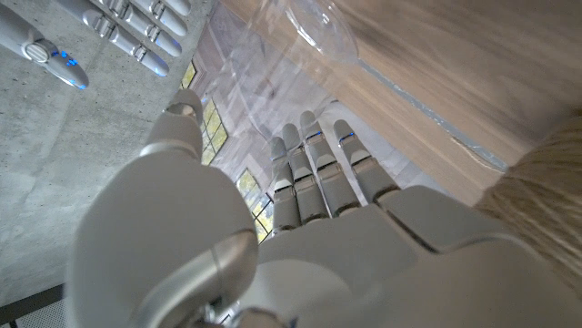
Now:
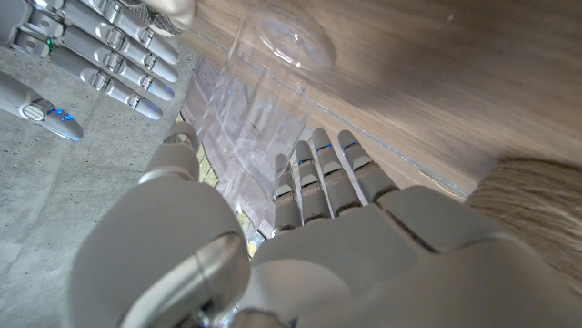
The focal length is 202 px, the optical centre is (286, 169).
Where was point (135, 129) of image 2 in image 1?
[145, 75]
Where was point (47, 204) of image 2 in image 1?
[58, 141]
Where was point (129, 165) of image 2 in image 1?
[138, 112]
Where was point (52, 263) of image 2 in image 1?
[65, 199]
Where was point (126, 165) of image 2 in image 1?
[135, 112]
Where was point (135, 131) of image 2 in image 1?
[144, 77]
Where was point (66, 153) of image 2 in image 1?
[75, 91]
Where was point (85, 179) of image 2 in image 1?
[95, 121]
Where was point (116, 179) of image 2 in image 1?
[125, 126]
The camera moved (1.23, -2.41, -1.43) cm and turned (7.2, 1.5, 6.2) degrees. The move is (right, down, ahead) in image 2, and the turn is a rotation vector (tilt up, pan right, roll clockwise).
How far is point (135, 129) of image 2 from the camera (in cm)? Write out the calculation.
In image 1: (145, 75)
Lens distortion: small, but non-square pixels can throw off triangulation
Depth ≈ 76.3 cm
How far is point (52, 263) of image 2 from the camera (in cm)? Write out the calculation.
In image 1: (65, 199)
Lens distortion: small, but non-square pixels can throw off triangulation
Depth ≈ 78.3 cm
